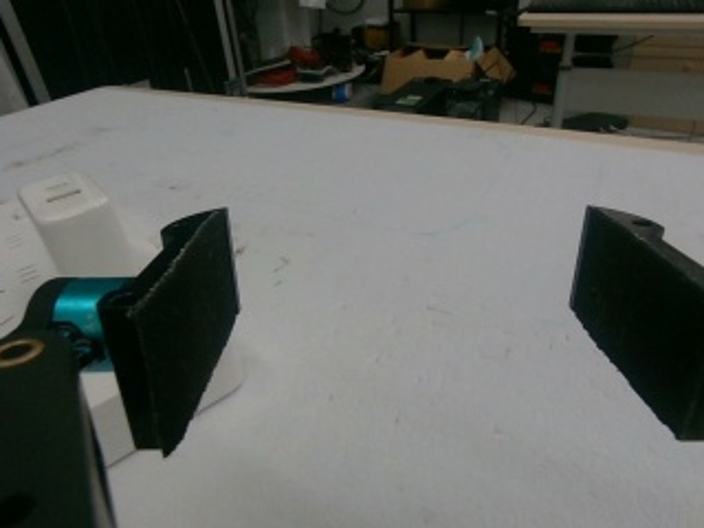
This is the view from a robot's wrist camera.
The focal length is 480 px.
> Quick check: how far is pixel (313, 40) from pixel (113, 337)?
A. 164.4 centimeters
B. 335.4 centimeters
B
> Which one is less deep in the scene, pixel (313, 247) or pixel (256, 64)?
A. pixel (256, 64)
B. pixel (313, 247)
B
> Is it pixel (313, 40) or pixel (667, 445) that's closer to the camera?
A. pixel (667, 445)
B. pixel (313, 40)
A
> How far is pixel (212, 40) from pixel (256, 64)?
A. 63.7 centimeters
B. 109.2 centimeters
A
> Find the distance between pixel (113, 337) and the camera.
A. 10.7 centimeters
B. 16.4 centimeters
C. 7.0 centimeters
C
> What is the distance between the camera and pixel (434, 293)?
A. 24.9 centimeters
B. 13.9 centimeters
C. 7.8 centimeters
A
